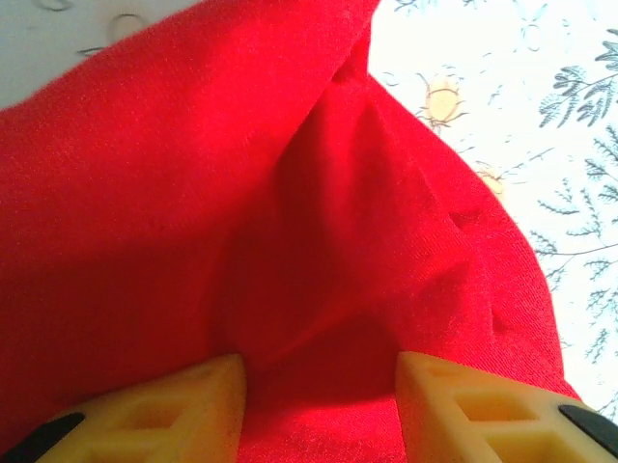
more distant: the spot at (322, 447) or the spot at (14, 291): spot at (322, 447)
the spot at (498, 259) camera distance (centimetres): 11.4
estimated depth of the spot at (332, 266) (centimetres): 9.2
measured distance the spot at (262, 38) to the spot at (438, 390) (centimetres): 8.1
